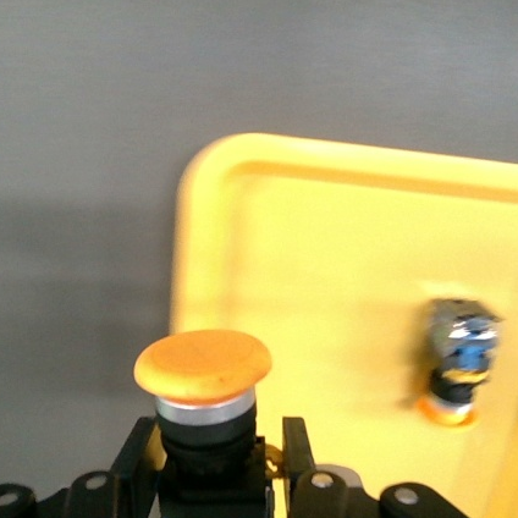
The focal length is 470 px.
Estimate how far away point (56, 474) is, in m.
0.358
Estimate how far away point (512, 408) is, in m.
0.334
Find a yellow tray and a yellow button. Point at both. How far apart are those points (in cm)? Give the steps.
Yellow tray: at (318, 247), depth ~ 29.6 cm
Yellow button: at (204, 367), depth ~ 14.0 cm
Difference in the image plane ~ 7.5 cm
Depth difference = 29.6 - 14.0 = 15.6 cm
Straight-line distance = sqrt(difference in the image plane**2 + depth difference**2) = sqrt(7.5**2 + 15.6**2) = 17.3 cm
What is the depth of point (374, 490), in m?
0.359
